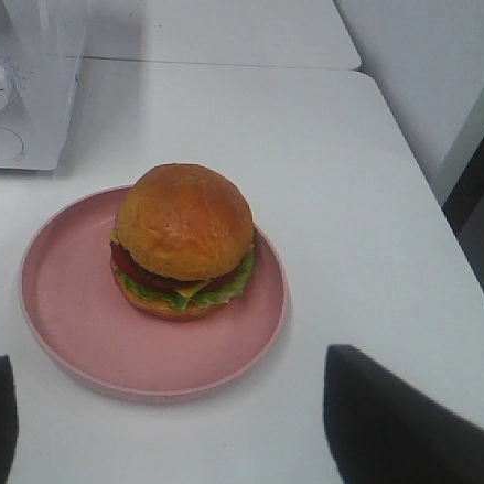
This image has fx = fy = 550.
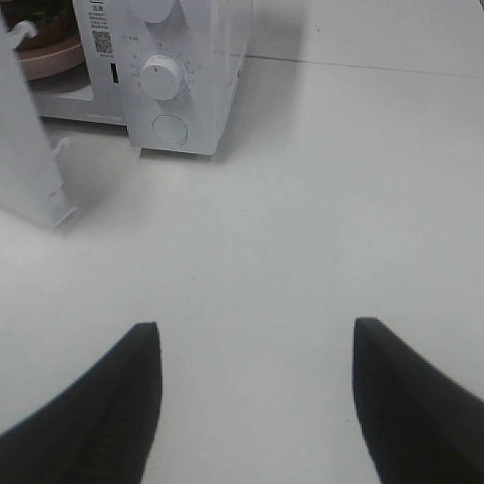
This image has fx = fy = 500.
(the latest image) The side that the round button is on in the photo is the left.
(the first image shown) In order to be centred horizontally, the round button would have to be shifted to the right.
